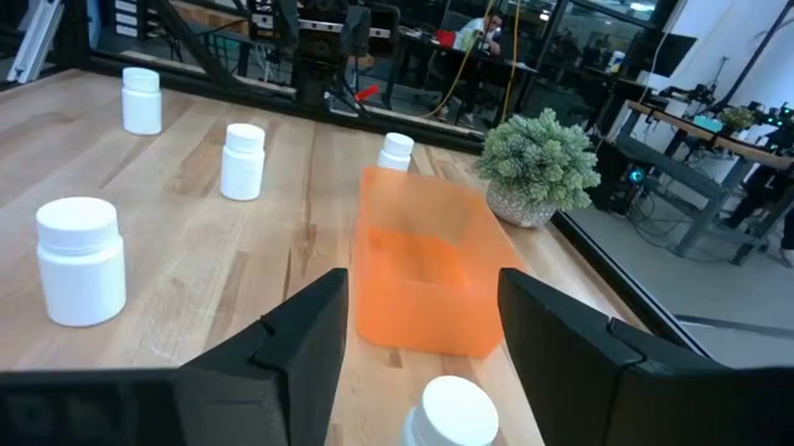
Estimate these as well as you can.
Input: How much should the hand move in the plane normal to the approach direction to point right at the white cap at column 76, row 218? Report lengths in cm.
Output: 19 centimeters to the left, then 2 centimeters down
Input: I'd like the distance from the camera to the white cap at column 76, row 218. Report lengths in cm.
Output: 23 centimeters
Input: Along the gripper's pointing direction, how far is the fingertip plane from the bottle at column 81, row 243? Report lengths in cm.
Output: 11 centimeters
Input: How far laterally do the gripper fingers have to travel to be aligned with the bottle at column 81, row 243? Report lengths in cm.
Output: 19 centimeters to the left
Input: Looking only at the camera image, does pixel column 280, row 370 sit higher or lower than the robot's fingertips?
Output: lower
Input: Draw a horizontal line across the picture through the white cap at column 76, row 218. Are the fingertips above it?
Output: no
